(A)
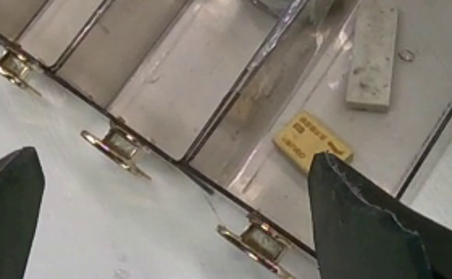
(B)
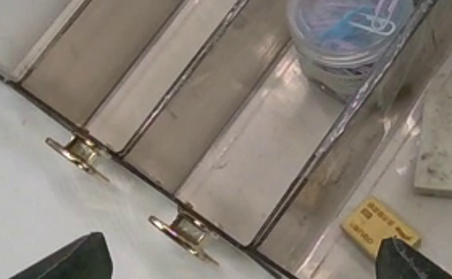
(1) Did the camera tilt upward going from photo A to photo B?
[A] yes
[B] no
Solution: A
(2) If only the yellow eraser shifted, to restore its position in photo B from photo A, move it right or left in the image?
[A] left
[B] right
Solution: B
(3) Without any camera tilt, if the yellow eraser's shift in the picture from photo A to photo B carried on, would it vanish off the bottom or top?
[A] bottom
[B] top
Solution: A
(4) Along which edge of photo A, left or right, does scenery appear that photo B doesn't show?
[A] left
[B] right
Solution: B
